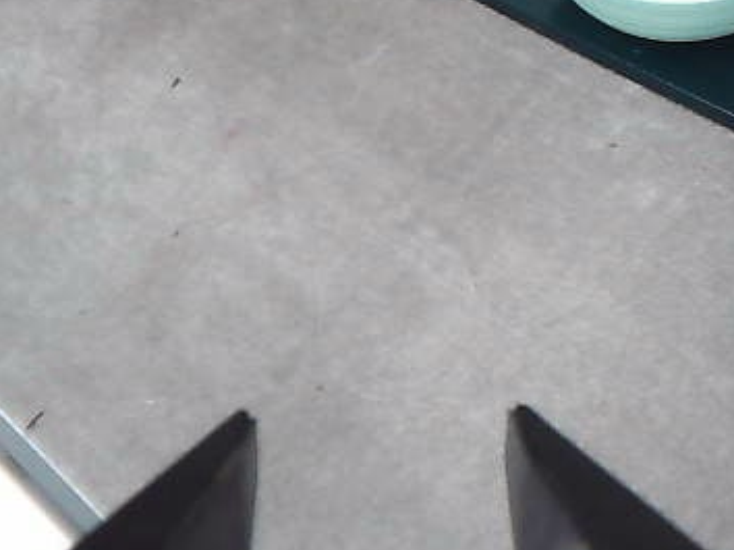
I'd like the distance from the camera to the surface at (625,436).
about 312 millimeters
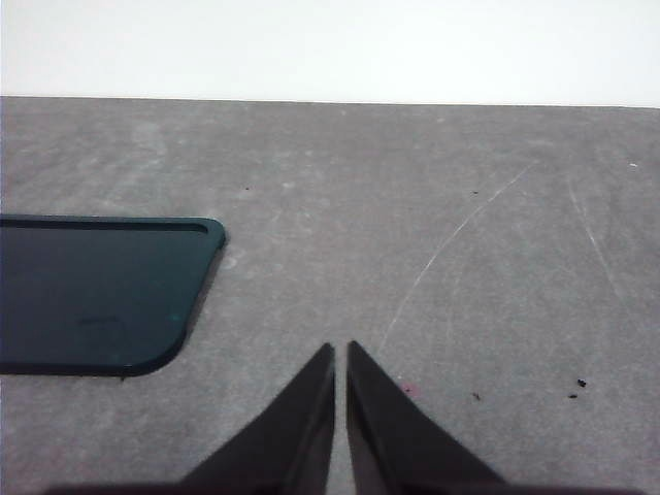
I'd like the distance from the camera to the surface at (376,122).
about 621 millimeters
